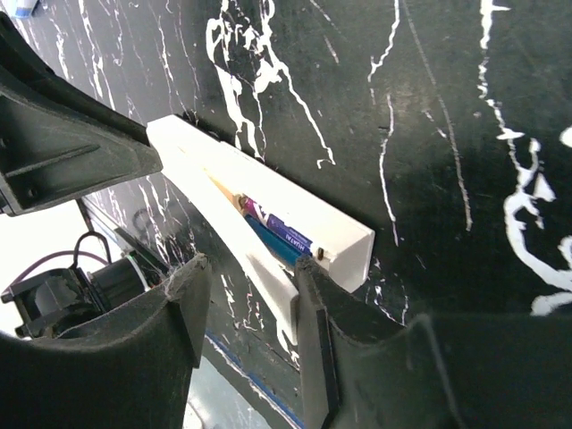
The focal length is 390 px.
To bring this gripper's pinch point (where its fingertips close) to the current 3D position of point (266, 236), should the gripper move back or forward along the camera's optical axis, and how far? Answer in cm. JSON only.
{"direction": "forward", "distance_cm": 2.0}

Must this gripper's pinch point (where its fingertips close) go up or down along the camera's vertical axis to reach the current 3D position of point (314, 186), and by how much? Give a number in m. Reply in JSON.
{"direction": "up", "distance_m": 0.031}

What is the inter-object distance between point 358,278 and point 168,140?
0.415 ft

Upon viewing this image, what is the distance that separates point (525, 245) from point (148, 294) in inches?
4.00

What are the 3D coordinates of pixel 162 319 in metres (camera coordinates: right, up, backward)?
(-0.027, -0.023, -0.084)

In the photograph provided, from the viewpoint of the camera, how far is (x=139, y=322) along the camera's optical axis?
79mm

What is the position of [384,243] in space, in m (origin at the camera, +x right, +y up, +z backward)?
(0.037, -0.011, -0.149)

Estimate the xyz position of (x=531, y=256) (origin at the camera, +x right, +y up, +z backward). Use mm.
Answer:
(67, -11, -108)

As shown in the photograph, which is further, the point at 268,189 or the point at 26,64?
the point at 26,64

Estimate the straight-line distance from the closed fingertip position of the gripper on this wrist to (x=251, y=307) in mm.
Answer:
137

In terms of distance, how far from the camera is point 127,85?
288 mm

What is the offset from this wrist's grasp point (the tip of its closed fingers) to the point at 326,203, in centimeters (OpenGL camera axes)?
(3.1, 2.4, -1.6)

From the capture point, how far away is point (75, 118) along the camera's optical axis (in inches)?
7.82

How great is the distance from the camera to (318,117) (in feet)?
0.486

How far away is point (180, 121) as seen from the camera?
22.9 cm

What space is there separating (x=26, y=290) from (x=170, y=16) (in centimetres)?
35.4

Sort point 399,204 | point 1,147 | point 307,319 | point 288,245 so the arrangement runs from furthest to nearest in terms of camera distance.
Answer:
point 1,147, point 288,245, point 399,204, point 307,319

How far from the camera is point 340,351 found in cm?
6.6

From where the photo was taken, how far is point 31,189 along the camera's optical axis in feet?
0.679

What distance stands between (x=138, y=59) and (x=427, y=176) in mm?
214

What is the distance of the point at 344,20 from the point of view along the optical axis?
0.400ft

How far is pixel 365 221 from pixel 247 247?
0.158 ft

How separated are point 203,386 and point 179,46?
0.474 metres

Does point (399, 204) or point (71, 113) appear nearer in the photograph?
point (399, 204)

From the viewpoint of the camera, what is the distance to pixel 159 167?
0.225 metres

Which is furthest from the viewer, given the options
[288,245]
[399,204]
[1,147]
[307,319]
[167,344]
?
[1,147]

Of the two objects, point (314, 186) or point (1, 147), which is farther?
point (1, 147)
